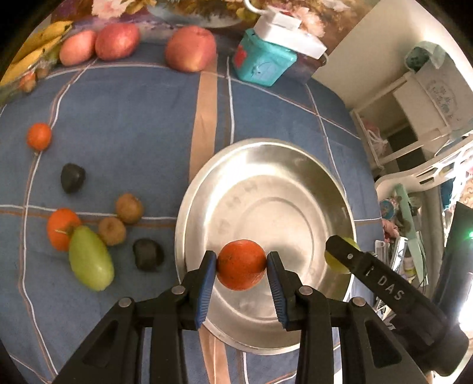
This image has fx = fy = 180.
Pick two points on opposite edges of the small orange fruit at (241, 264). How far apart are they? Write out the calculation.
Physical span ~ 3.7 cm
Edge pixels: (241, 239), (241, 291)
Span in the image = 291 - 239 = 52 px
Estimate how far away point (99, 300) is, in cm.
11.1
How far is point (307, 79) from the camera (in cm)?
31.8
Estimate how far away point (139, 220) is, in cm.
14.7
